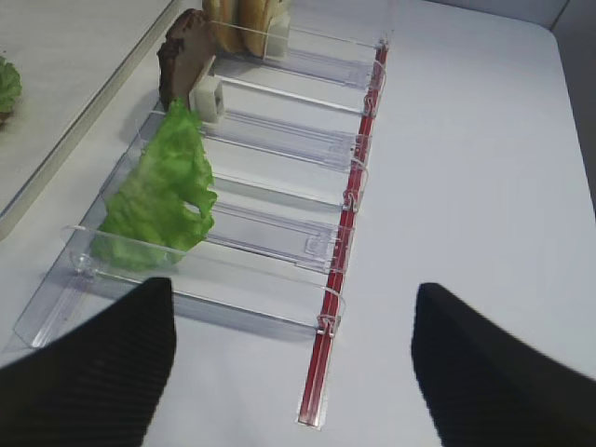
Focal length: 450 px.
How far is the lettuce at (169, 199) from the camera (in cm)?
30.0
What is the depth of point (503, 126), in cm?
44.3
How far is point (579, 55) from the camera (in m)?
0.56
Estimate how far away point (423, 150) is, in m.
0.41
